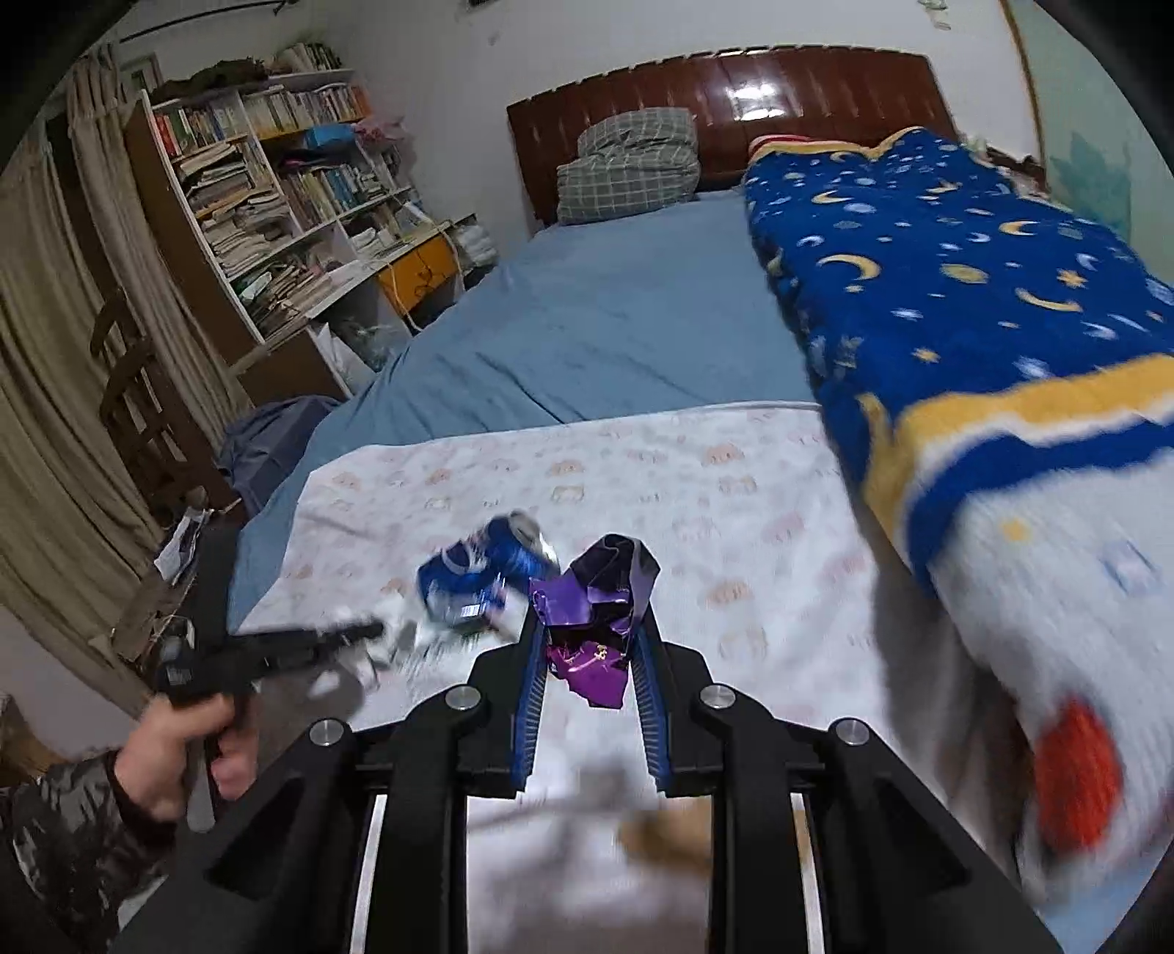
- Let me know the length of the crushed blue soda can. [centimeters]
- About 9.3 cm.
- Camera distance of the crushed blue soda can? [centimeters]
- About 29.0 cm.
- Compute the norm of the vector from the purple foil wrapper located at <593, 607> to the bookshelf located at <271, 223>. [centimeters]
- About 176.0 cm.
- Quick one: the purple foil wrapper located at <593, 607> or the bookshelf located at <271, 223>, which is farther out from the camera?
- The bookshelf.
